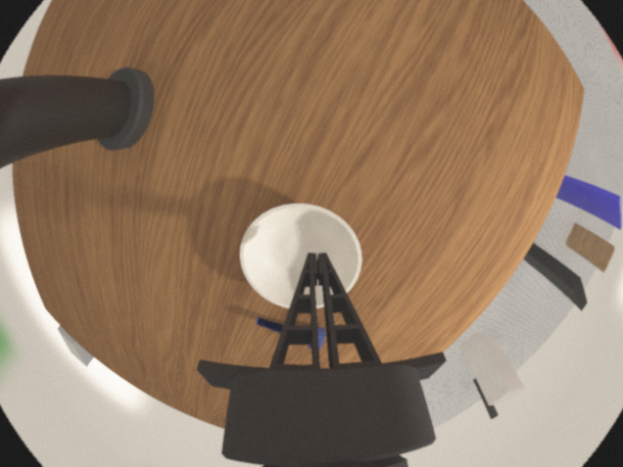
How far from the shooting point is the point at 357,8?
11.8 centimetres

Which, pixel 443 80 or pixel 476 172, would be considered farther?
pixel 476 172

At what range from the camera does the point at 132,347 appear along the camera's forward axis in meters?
0.315

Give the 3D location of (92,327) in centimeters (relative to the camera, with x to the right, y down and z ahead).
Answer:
(-53.7, 23.0, 31.6)

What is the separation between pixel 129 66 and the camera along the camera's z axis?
131 millimetres

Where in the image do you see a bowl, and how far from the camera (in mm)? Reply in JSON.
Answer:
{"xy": [289, 246], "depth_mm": 204}

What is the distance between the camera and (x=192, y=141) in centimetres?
17.0

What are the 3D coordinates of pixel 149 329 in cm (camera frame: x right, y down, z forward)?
(-27.4, 16.2, 27.9)

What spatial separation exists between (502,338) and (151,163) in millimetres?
3024

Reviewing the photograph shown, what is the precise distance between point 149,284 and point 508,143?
1.532 ft

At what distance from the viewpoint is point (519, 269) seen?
4.215 ft

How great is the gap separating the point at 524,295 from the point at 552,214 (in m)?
0.838

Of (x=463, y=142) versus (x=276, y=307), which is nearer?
(x=463, y=142)

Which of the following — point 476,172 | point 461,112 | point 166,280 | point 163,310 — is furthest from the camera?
point 163,310

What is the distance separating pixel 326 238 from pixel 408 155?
0.105 m

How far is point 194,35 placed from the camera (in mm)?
127

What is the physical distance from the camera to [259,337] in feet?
0.859

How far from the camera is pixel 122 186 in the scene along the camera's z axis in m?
0.186
